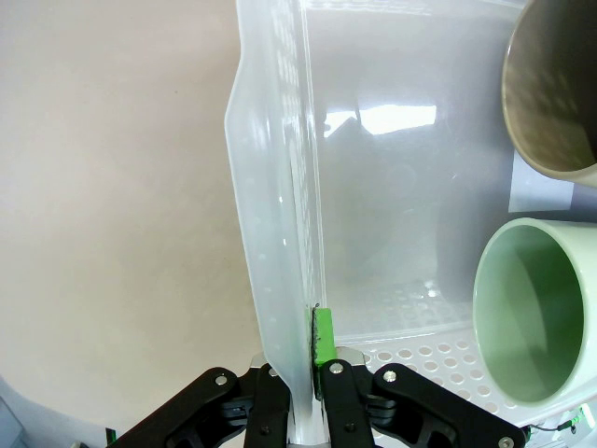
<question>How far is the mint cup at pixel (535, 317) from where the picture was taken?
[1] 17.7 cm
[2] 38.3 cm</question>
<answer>[1]</answer>
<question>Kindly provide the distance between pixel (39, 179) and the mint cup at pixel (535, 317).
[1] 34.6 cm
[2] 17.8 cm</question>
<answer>[1]</answer>
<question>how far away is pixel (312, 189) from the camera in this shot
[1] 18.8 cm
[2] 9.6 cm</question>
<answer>[1]</answer>
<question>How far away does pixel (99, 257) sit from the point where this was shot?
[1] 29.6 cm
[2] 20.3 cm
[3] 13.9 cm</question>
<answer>[2]</answer>
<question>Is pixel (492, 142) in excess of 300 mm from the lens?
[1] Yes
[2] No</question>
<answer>[2]</answer>
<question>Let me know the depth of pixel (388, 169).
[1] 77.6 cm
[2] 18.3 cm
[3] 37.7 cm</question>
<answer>[2]</answer>
